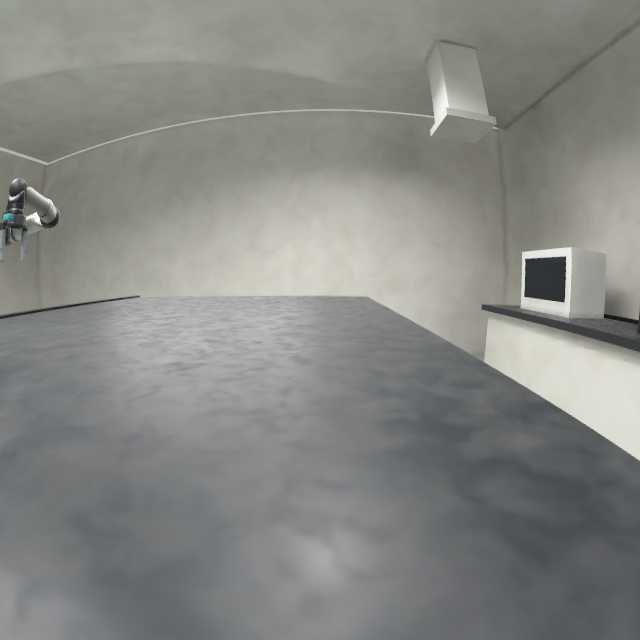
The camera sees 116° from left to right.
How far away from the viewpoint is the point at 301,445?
0.181 m

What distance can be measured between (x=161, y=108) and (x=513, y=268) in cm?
483.2

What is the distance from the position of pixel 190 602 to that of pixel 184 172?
451.6cm

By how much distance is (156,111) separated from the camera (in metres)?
2.954

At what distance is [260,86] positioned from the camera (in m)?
2.755

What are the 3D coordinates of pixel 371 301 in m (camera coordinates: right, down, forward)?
(0.218, -0.078, 1.327)

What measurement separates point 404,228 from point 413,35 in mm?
2268

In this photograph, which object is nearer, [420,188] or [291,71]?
[291,71]

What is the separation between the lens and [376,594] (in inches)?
2.96

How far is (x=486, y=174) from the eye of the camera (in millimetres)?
3527

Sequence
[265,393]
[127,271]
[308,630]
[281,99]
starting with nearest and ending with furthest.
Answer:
1. [308,630]
2. [265,393]
3. [281,99]
4. [127,271]

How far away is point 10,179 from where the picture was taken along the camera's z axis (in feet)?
9.615

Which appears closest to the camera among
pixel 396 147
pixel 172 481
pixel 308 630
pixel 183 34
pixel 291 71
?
pixel 308 630

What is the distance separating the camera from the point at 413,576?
0.268ft

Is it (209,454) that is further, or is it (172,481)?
(209,454)

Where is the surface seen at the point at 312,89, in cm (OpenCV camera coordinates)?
(-8.3, -255.4, 286.5)

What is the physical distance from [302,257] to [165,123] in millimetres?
2672

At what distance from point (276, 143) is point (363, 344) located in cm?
391.3

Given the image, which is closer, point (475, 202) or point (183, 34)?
point (183, 34)

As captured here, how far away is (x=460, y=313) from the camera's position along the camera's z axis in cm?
379.4

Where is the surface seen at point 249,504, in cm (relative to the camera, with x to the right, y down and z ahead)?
(-3.2, 8.3, 12.4)

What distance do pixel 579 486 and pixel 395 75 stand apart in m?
3.579

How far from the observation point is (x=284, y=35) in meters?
1.919
